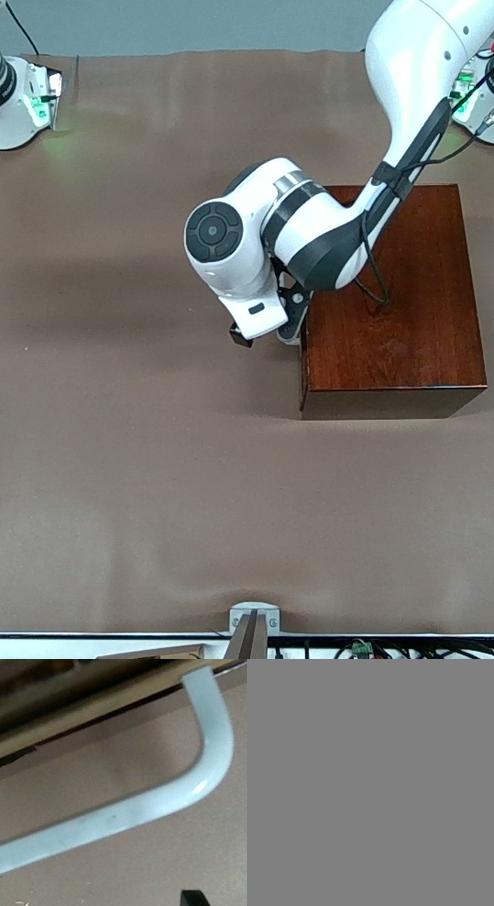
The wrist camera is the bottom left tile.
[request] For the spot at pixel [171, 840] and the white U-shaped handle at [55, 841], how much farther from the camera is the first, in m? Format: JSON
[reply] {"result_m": 0.156}
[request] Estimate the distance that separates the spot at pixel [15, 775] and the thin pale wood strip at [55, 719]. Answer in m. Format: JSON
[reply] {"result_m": 0.181}
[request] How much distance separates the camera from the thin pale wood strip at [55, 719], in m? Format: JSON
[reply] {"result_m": 0.106}
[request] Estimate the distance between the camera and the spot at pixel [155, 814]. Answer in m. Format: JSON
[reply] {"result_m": 0.111}
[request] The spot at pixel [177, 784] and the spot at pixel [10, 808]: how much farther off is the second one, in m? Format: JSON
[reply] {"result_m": 0.170}
